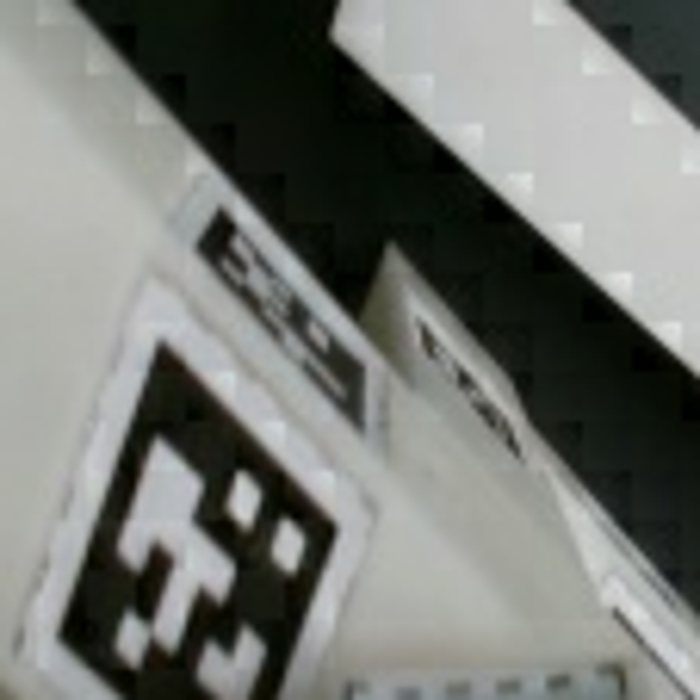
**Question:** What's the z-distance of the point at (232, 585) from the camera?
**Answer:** 10.0 centimeters

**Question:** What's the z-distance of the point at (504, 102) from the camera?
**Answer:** 16.2 centimeters

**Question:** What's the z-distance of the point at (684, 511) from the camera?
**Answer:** 20.1 centimeters

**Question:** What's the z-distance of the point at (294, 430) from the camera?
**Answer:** 9.9 centimeters

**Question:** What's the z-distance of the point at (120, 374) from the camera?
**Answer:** 9.7 centimeters

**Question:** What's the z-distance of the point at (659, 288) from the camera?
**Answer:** 16.6 centimeters

